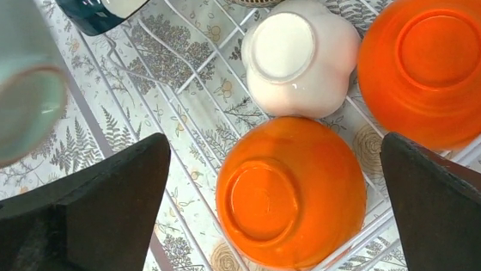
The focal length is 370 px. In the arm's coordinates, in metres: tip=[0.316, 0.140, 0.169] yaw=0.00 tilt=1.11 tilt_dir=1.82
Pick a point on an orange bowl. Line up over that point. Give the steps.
Orange bowl: at (292, 189)
Spot straight below the gripper: (369, 150)
Offset right in the image: about -0.031 m
Offset up in the image: about -0.025 m
Image right, in the arm's axes = (cos(yaw), sin(yaw)) = (cos(0.00), sin(0.00)) = (1.000, 0.000)
Image up, in the arm's axes = (-sin(yaw), cos(yaw)) = (0.000, 1.000)
Move = offset right * image right + offset up * image up = -0.031 * (1.000, 0.000) + (-0.025) * (0.000, 1.000) = (-0.031, -0.025) m
Goal = tip + move = (0.316, 0.140) + (-0.031, -0.025) = (0.285, 0.115) m
Distance to move = sqrt((-0.031)^2 + (-0.025)^2) = 0.040 m
Lined up before moving (within 0.02 m)? 0.040 >= 0.02, so no
